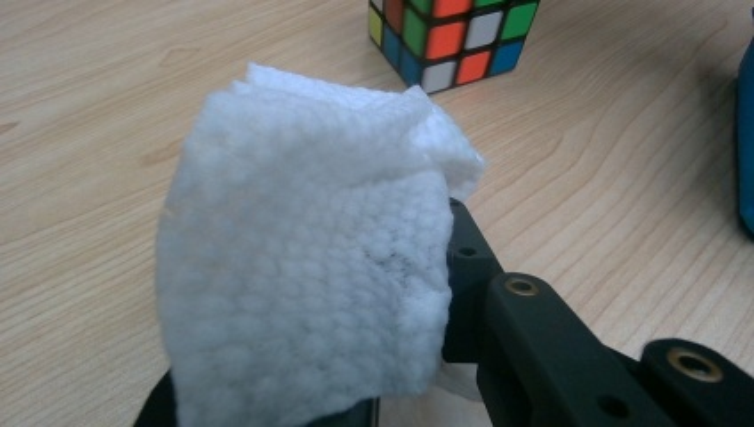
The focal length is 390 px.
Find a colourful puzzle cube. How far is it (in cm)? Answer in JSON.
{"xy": [449, 41], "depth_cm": 15.9}
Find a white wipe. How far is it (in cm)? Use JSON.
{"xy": [326, 164], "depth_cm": 6.9}
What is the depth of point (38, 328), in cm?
11.8
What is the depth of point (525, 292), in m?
0.070
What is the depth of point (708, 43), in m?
0.211
